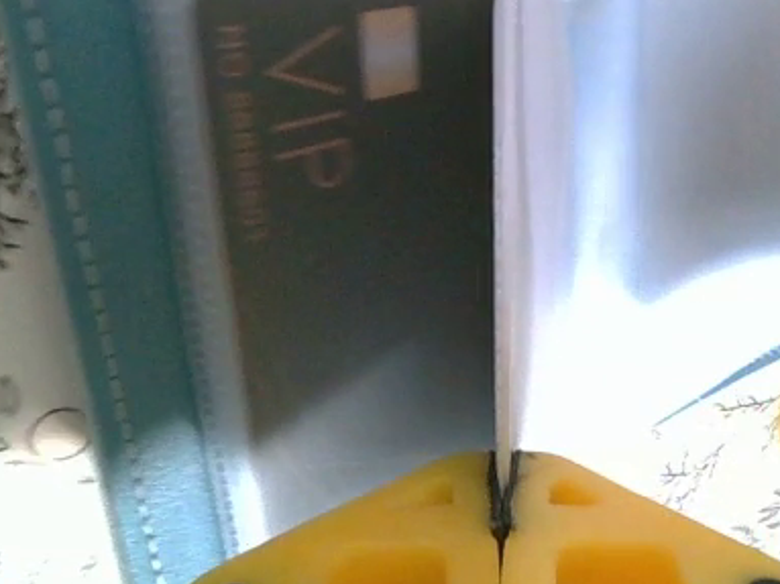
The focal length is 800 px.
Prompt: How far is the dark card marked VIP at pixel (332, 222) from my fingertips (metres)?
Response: ~0.040 metres

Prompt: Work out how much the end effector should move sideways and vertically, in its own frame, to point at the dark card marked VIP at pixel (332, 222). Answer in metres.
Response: left 0.022 metres; up 0.024 metres

